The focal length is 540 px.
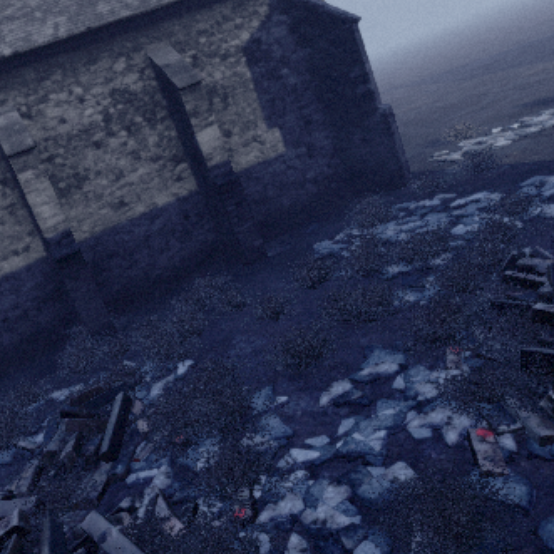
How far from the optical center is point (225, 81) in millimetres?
14082

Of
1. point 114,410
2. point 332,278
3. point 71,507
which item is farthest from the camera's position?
point 332,278

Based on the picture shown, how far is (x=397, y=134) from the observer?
15559 mm

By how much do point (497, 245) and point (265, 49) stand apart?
28.7 ft

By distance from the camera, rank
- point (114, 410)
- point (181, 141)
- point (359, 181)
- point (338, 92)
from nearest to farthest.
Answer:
point (114, 410) < point (181, 141) < point (338, 92) < point (359, 181)

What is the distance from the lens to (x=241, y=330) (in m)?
10.3

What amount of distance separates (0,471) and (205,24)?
37.6 feet

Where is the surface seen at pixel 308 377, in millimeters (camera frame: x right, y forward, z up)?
(384, 7956, -1393)

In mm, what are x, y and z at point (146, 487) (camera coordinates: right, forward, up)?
(-1645, 6653, -2570)

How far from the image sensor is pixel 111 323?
486 inches

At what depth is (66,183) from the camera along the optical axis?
12.4 meters

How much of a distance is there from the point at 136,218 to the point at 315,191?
5.42 meters

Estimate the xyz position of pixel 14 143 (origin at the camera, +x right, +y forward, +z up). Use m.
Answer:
(-5.87, 10.96, 2.99)

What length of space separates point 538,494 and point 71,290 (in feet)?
31.7

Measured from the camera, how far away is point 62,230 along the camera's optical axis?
11564mm

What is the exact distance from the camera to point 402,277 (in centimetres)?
1013

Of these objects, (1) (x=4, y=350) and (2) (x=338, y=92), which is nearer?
(1) (x=4, y=350)

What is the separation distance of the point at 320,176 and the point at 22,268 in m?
8.71

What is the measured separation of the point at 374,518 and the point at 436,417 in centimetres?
139

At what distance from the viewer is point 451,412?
6.23 metres

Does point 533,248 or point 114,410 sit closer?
point 114,410

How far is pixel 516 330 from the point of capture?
709 centimetres

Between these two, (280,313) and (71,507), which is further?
(280,313)
